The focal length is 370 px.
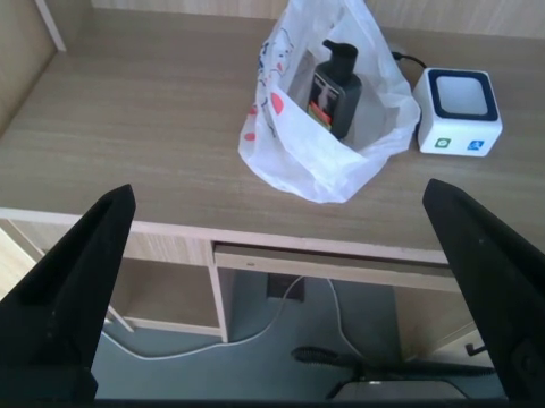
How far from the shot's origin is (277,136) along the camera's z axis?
18.65 inches

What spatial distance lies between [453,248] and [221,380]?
99.8 cm

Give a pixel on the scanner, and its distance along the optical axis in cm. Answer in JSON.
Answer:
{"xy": [461, 110], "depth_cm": 51.9}

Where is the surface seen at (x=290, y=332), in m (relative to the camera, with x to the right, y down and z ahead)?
(0.047, 0.367, 1.072)

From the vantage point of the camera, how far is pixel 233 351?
1.027 metres

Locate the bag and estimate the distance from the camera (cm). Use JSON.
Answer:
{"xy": [317, 164], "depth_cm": 43.4}

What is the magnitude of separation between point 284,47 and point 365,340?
2.870ft

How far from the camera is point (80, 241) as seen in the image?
93 millimetres

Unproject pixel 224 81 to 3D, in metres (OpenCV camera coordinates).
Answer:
(-0.079, -0.198, 0.606)

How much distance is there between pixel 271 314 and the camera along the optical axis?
1.097 metres

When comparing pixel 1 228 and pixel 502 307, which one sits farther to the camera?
pixel 1 228

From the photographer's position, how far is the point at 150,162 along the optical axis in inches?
19.54

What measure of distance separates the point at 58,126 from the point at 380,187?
458mm

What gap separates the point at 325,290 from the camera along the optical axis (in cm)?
115.4

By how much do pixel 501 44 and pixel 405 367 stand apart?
2.619 feet

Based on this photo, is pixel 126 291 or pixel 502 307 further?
pixel 126 291

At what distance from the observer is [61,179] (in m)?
0.468

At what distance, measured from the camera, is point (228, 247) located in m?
0.534

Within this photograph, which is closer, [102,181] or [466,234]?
[466,234]
